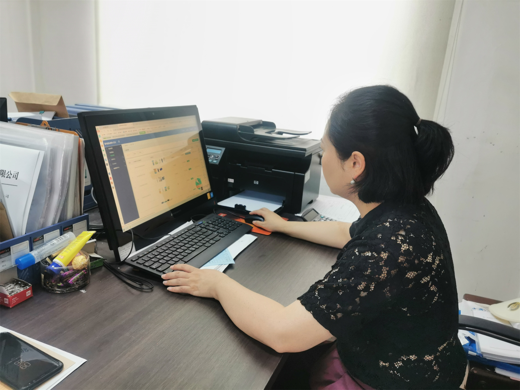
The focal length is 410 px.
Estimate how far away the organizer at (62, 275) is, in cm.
91.2
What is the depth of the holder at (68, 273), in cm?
91.2
